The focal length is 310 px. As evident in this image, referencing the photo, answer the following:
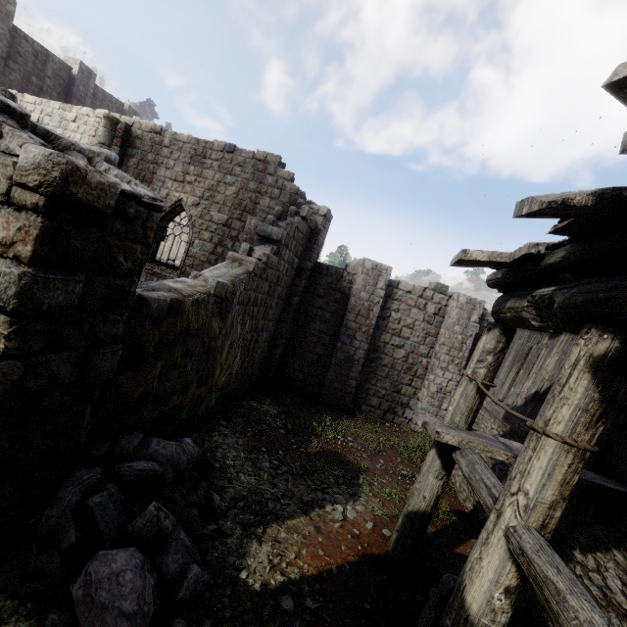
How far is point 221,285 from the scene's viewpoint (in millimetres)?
7000

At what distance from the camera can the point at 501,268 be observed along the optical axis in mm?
4859

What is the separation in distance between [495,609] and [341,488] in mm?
4874

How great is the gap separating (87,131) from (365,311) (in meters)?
15.0

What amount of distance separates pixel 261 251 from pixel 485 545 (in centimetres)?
795

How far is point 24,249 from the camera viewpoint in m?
2.69

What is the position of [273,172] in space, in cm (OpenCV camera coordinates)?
(-160, -568, 1267)

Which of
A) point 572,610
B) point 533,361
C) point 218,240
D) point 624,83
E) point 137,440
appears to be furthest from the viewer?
point 218,240

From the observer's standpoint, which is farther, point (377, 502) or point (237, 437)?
point (237, 437)

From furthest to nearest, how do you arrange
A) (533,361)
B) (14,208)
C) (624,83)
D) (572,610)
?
(533,361)
(14,208)
(572,610)
(624,83)

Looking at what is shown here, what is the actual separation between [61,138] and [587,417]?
19.7 feet

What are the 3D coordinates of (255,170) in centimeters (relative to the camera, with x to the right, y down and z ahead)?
(-238, -582, 1280)

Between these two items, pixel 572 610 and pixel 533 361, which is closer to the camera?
pixel 572 610

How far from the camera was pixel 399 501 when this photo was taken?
7414 millimetres

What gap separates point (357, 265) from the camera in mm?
13273

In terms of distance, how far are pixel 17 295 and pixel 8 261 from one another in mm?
326

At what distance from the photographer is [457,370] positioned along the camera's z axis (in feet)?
44.2

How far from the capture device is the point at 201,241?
13188mm

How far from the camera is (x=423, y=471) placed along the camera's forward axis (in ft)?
17.1

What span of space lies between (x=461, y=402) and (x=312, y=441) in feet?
17.3

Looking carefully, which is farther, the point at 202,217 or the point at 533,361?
the point at 202,217

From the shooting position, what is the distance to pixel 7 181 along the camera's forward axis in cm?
272

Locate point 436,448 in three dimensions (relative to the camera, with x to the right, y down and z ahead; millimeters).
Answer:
(2005, 2197, 5113)
